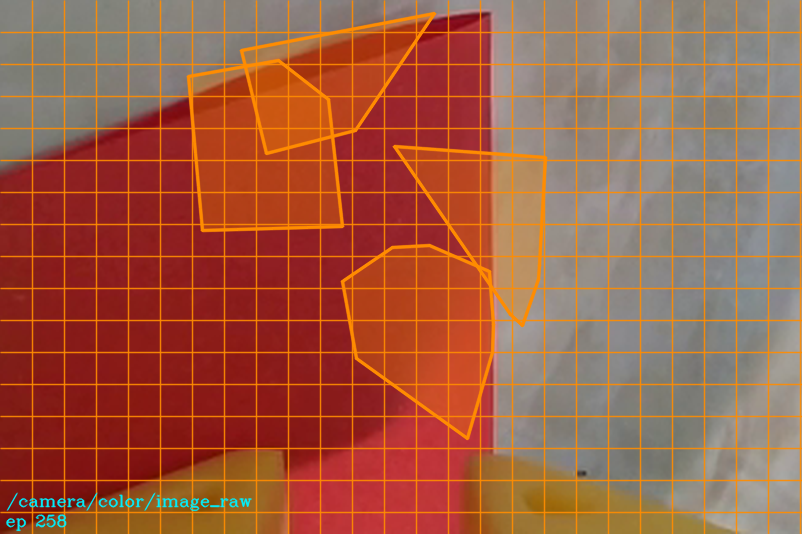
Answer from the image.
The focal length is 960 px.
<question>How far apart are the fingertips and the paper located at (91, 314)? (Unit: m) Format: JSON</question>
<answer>{"value_m": 0.036}</answer>
